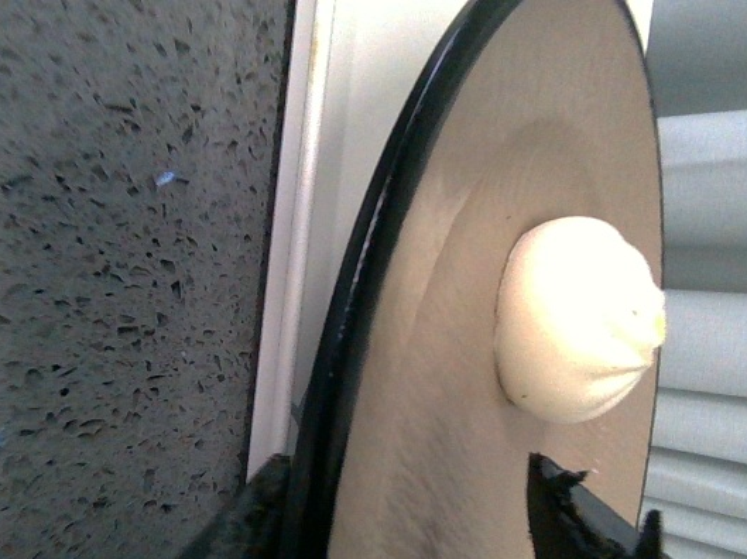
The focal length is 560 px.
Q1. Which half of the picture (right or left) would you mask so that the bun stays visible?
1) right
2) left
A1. 2) left

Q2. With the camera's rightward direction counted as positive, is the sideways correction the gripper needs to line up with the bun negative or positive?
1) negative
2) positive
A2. 2) positive

